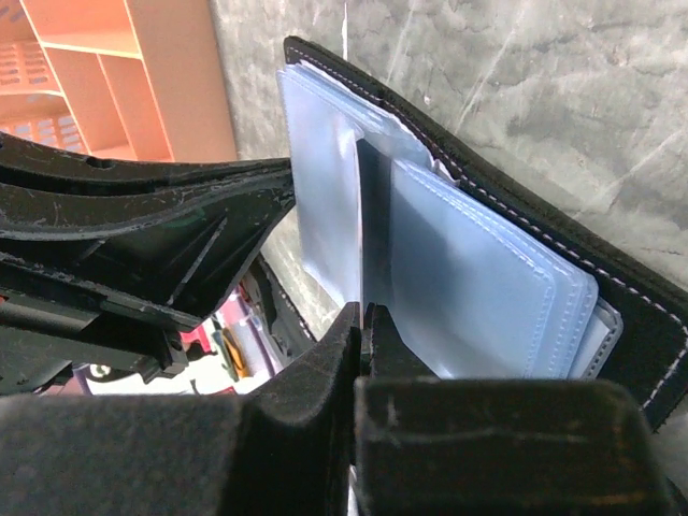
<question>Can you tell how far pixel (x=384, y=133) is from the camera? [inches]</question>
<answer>5</answer>
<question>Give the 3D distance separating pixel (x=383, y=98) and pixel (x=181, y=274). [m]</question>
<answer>0.11</answer>
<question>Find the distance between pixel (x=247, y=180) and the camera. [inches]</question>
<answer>8</answer>
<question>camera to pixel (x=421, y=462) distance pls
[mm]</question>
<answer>31</answer>
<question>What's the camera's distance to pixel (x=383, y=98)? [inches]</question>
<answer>5</answer>
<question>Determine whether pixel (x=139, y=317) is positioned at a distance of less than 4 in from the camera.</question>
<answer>No</answer>
